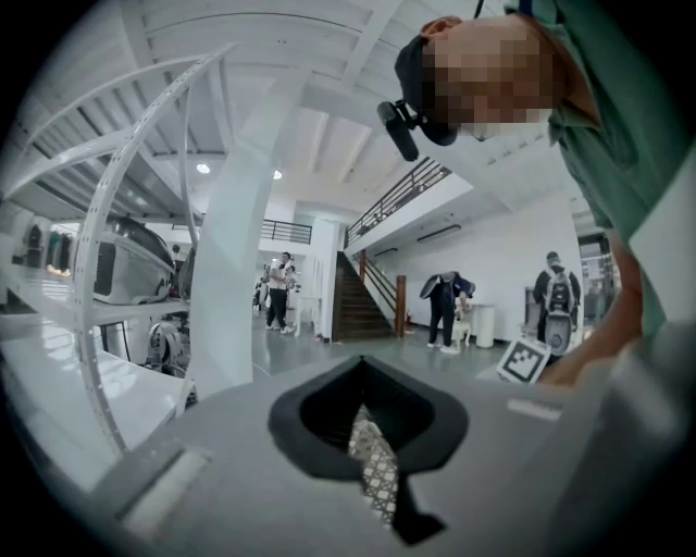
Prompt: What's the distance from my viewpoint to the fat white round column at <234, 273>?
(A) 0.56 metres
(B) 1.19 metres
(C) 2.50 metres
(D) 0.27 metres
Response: A

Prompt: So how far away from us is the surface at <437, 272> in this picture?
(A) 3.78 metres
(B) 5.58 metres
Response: A

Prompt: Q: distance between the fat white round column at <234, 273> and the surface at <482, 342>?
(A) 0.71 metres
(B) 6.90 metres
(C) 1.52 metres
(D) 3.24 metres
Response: D

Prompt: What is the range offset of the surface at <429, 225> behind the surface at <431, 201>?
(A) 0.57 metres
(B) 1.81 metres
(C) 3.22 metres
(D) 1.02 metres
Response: D

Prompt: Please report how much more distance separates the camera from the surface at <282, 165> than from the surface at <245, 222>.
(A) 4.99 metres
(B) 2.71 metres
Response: A

